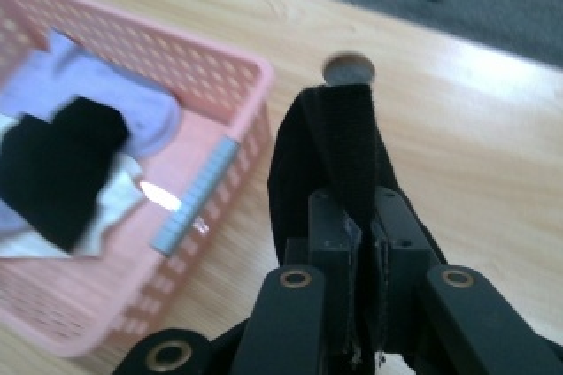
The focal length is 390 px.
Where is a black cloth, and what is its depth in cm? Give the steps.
Location: (46, 177)
Opposite edges: (26, 220), (85, 99)
Span in the image = sqrt((85 - 26)**2 + (220 - 99)**2) = 135 px
Actual span ~ 11.4 cm
Distance = focal length * actual span / span in the image = 390 * 11.4 / 135 = 32.9 cm
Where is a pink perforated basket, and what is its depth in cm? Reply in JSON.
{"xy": [82, 303], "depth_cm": 28.0}
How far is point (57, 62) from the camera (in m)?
0.354
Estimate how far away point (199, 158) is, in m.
0.328
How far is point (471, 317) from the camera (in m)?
0.060
